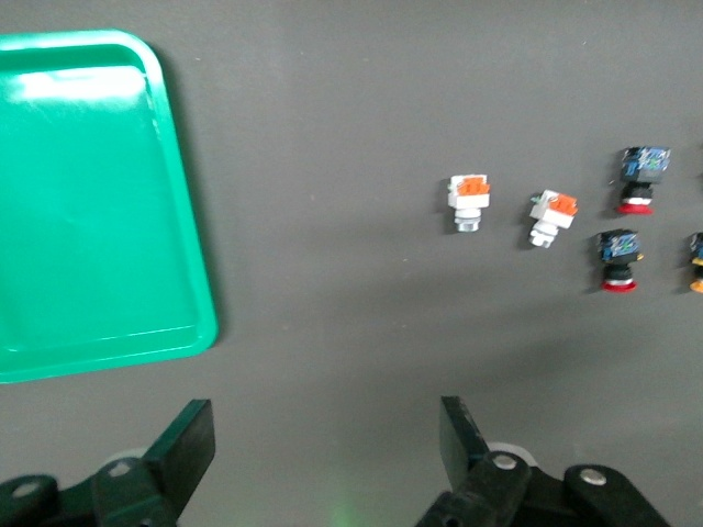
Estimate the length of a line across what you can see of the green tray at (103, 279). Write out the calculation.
Actual span ≈ 34.0 cm
Opposite edges: (89, 30), (109, 367)
Apparent span = √((109 - 89)² + (367 - 30)²) = 338 px
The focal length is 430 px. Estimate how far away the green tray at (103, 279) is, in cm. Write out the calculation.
Distance = focal length · actual span / apparent span = 430 · 34.0 / 338 = 43.3 cm
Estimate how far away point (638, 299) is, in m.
0.571
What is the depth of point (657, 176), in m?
0.484
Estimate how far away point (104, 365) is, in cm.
47.5
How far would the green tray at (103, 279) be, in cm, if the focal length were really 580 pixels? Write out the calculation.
Distance = focal length · actual span / apparent span = 580 · 34.0 / 338 = 58.3 cm
